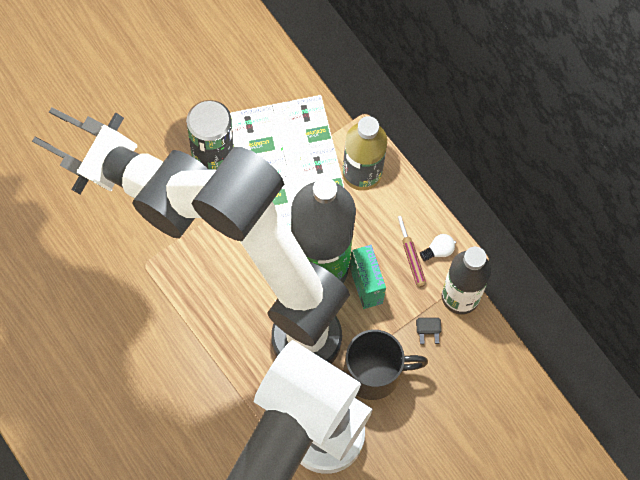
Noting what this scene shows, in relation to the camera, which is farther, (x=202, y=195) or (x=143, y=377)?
(x=143, y=377)

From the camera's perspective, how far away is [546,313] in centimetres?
291.7

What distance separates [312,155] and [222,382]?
0.38 meters

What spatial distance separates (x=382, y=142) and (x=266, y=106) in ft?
0.77

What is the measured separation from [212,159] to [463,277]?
0.43 m

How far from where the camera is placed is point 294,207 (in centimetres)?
193.5

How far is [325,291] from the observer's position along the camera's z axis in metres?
1.93

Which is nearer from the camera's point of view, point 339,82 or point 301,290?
point 301,290

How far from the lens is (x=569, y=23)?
222.4 cm

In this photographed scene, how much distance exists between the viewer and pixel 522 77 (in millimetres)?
2488

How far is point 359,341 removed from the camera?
2074 millimetres

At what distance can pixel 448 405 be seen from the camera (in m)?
2.10

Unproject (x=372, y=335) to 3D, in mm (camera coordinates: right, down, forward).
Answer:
(75, 137, 2066)

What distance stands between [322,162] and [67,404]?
0.53 metres

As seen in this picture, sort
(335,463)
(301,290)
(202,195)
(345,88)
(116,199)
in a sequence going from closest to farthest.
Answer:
(202,195) → (301,290) → (335,463) → (116,199) → (345,88)

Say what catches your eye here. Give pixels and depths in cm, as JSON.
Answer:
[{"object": "can", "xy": [210, 133], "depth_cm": 210.2}, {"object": "charger", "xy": [428, 328], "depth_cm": 212.1}]

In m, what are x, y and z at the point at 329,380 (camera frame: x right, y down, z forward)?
(0.010, 0.155, 1.591)

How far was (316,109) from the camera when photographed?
2.24 m
